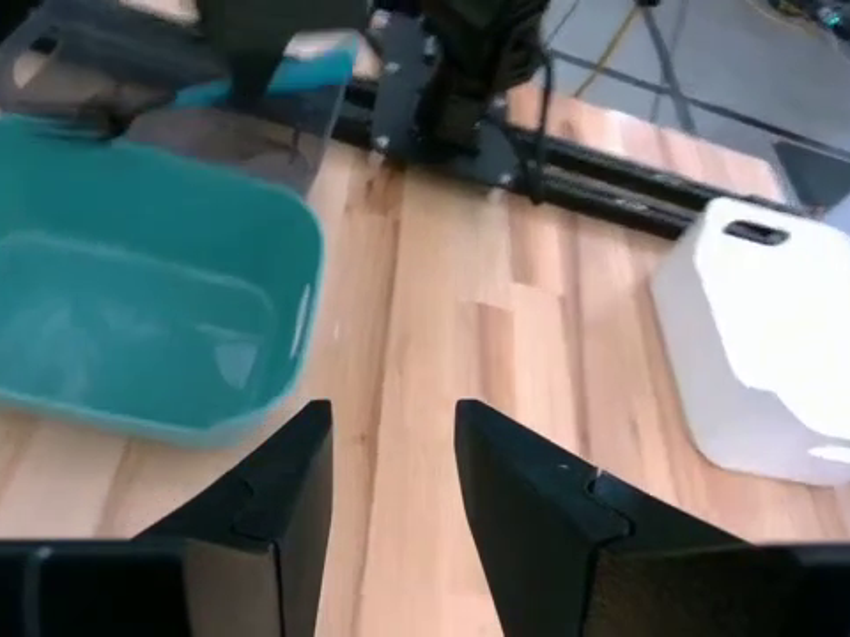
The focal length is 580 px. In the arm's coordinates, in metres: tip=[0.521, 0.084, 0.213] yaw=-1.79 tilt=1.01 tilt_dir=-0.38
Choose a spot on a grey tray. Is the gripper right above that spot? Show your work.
Grey tray: at (140, 82)
Where the gripper would land: (260, 612)
Offset right in the picture: about -0.133 m
Offset up in the picture: about 0.376 m
Picture right, in the arm's axes = (cos(yaw), sin(yaw)) = (cos(-1.79), sin(-1.79)) = (-0.217, -0.976)
Picture up, in the arm's axes = (-sin(yaw), cos(yaw)) = (0.976, -0.217)
Move = offset right * picture right + offset up * picture up = -0.133 * (-0.217, -0.976) + 0.376 * (0.976, -0.217) = (0.396, 0.048) m
Target = tip + move = (0.521, 0.084) + (0.396, 0.048) = (0.917, 0.132) m
Length of the move = sqrt(0.396^2 + 0.048^2) = 0.399 m
Lined up (within 0.02 m)? 0.399 >= 0.02, so no
